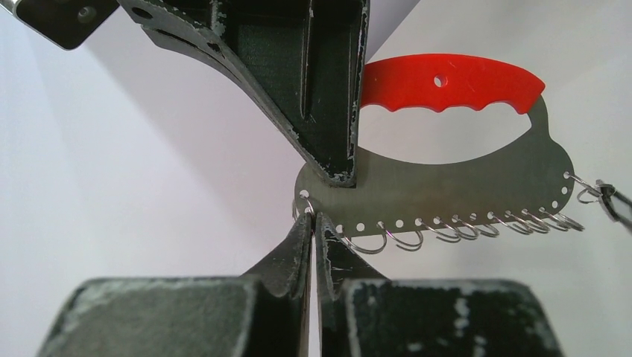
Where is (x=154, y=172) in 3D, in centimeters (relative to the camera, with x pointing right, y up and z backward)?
(-37.8, 1.6, -73.9)

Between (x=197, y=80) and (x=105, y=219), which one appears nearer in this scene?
(x=105, y=219)

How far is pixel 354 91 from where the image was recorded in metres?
0.140

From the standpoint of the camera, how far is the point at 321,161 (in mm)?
141

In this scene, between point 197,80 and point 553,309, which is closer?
point 553,309

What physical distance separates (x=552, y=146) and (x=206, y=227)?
704mm

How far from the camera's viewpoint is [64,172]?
676 millimetres

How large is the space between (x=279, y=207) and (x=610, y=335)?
2.140 feet

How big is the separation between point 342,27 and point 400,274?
20.75 inches

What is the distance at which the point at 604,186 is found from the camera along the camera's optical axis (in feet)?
1.054

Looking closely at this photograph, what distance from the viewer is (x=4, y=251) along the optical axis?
1.988ft

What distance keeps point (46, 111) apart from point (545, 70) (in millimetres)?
936

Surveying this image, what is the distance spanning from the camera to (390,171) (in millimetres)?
153

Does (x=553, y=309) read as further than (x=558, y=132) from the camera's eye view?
No

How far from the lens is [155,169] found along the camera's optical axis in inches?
29.19

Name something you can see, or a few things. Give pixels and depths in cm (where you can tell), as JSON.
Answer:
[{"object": "bright red plastic grip", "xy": [447, 82], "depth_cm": 15.7}, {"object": "end ring", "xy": [305, 203]}]

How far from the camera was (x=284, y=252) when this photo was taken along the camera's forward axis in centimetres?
9.6

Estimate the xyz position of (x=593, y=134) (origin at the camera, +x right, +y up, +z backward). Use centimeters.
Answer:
(29.5, 4.8, -33.9)
